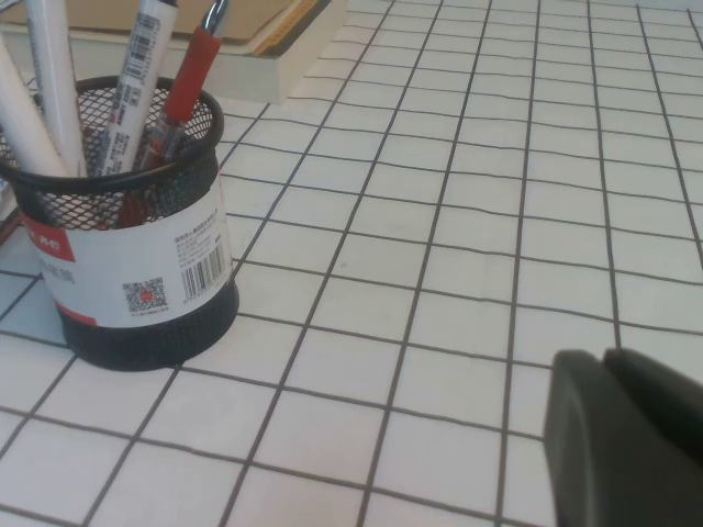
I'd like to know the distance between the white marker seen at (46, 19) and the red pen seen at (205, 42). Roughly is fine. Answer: 6 cm
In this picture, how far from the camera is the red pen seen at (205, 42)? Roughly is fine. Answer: 27 cm
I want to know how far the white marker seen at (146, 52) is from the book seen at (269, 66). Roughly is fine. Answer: 21 cm
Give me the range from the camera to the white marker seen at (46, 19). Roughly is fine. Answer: 27 cm
